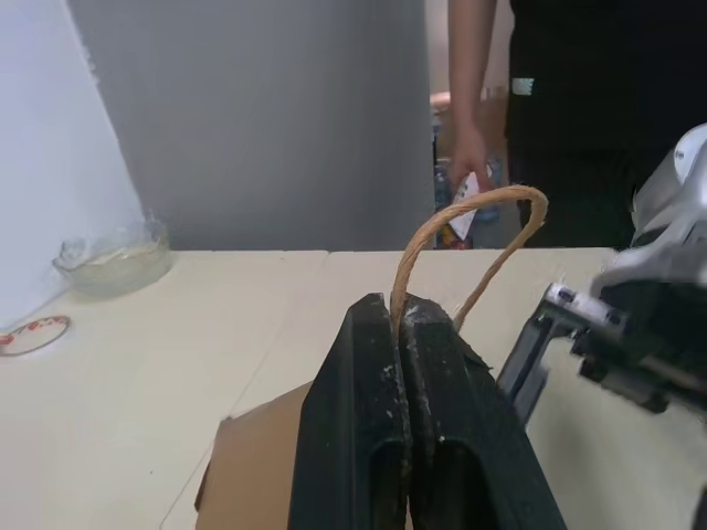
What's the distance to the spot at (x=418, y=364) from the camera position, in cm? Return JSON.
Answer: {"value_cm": 6.7}
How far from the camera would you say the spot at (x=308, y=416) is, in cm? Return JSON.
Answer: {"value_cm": 6.3}
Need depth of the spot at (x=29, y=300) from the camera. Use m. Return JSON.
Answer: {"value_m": 0.639}
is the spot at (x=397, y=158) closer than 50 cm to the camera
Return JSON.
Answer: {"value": false}
